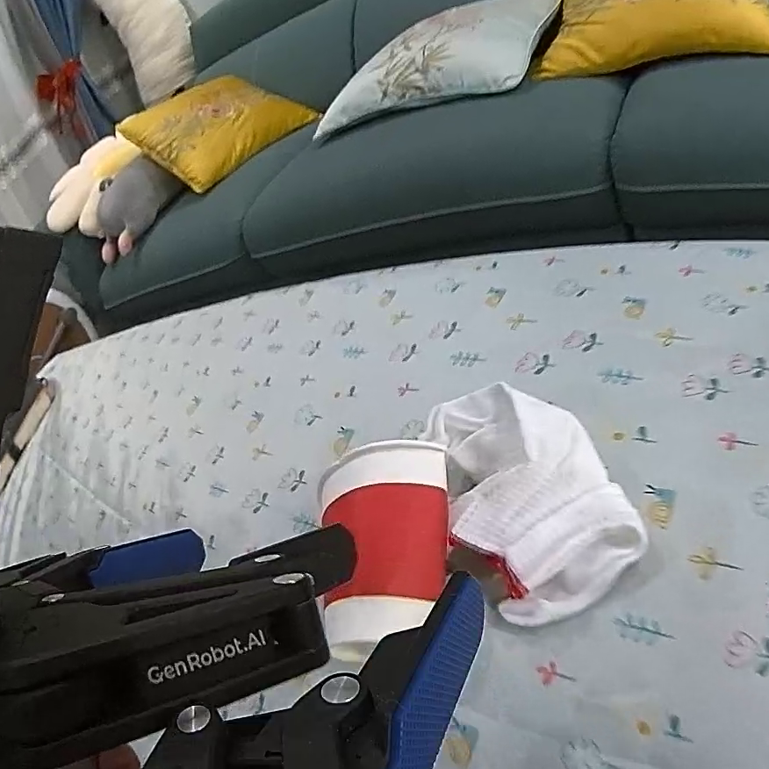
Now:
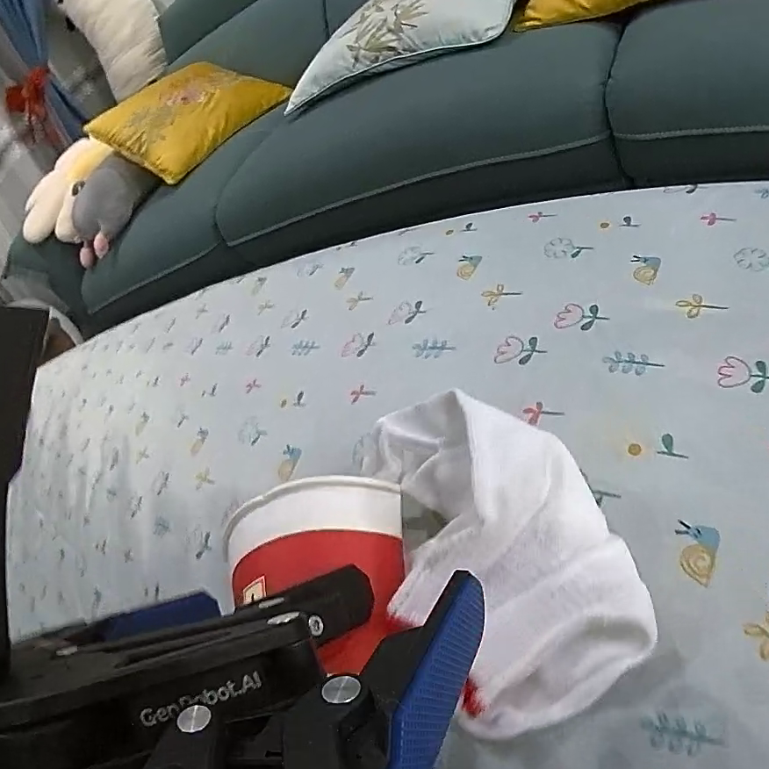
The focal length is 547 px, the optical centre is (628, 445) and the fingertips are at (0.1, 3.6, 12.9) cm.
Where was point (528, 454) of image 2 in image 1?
[556, 422]
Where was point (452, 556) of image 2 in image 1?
[504, 486]
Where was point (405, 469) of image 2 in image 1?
[452, 442]
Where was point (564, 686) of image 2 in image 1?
[581, 582]
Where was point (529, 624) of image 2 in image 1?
[556, 536]
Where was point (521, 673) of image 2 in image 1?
[550, 572]
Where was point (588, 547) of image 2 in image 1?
[597, 486]
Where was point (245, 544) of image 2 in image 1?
[332, 493]
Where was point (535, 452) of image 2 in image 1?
[560, 422]
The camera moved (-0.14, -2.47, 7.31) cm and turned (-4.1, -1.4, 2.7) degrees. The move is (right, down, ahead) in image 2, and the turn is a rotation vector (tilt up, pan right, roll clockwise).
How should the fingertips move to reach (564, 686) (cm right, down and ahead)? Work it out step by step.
Same point in image 1: (581, 582)
Lens distortion: too large to triangulate
Depth ≈ 14.4 cm
Right of the camera ≈ -1.8 cm
Down from the camera ≈ 6.9 cm
Offset = (right, down, depth) - fingertips = (-1.8, 6.9, 14.4) - (0.1, 3.6, 12.9) = (-1.9, 3.3, 1.5) cm
Would the fingertips close on that exact spot? no
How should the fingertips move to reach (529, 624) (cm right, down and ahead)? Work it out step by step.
Same point in image 1: (556, 536)
Lens distortion: small
Without the rotation = (556, 536) rotated by (4.1, 1.4, -2.7) degrees = (574, 499)
Shift in y = 499 - 624 = -125 px
Pixels from centre = 499 - 445 = 54 px
Depth = (focal length × move down - pixels from centre × move ahead) / shift = (547 × (-2.47) - 54 × 7.31) / (-125) = (-1351.09 - 394.74) / (-125) = -1745.83 / (-125) = 14.0 cm
Right of the camera ≈ -2.6 cm
Down from the camera ≈ 4.8 cm
Offset = (right, down, depth) - fingertips = (-2.6, 4.8, 14.0) - (0.1, 3.6, 12.9) = (-2.7, 1.2, 1.1) cm
Would the fingertips close on that exact spot? maybe
